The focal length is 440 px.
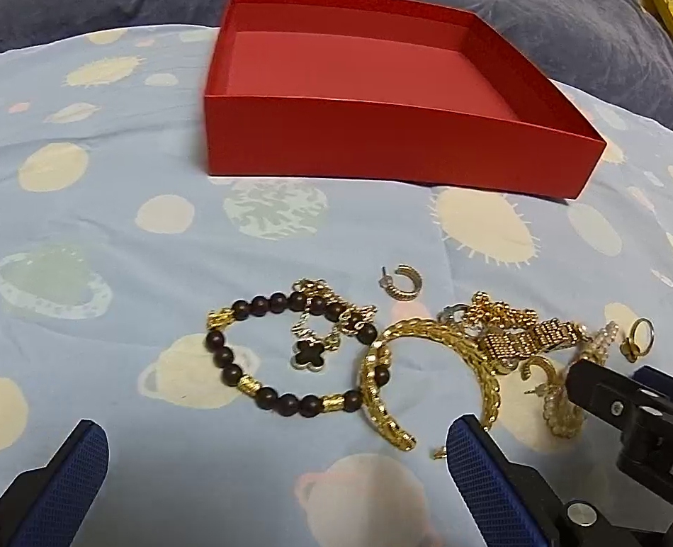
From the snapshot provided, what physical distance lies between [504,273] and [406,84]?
199 mm

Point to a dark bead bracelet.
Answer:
(276, 357)

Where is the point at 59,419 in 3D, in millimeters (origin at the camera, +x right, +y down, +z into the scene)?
(-101, 53, 132)

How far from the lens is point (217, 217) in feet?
0.69

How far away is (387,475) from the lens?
14.4 centimetres

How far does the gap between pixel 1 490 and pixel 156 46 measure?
1.216ft

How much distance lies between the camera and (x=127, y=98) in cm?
27.2

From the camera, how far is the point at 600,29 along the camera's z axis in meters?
0.81

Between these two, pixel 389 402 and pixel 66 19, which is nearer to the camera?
pixel 389 402

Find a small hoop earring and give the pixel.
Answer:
(400, 283)

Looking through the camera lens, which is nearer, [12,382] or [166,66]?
[12,382]

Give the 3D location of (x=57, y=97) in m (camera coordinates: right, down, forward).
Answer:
(-0.208, -0.141, 0.269)

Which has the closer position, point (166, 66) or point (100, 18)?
point (166, 66)

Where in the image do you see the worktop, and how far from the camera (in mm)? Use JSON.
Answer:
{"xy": [7, 226], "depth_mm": 185}

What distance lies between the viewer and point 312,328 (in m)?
0.18

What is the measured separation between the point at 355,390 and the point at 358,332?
0.03 metres

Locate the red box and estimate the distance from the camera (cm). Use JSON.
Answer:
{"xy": [389, 141], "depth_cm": 22.6}

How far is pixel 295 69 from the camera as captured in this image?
33.0 centimetres

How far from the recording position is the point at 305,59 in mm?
345

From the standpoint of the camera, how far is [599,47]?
79.8cm

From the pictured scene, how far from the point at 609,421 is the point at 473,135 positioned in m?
0.16
